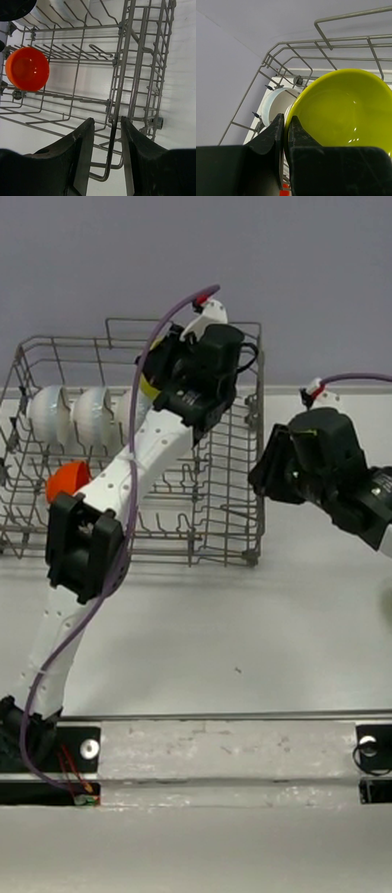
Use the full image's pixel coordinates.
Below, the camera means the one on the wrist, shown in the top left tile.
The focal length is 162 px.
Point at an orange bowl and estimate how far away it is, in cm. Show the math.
Position in the image: (26, 68)
Edge pixels: (5, 69), (49, 69)
Span in the image = 49 - 5 = 44 px
Physical span ≈ 10.8 cm
Distance from the camera = focal length · physical span / span in the image = 162 · 10.8 / 44 = 39.8 cm
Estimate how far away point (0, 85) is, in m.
0.494
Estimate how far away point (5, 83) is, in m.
0.534
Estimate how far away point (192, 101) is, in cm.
33.2
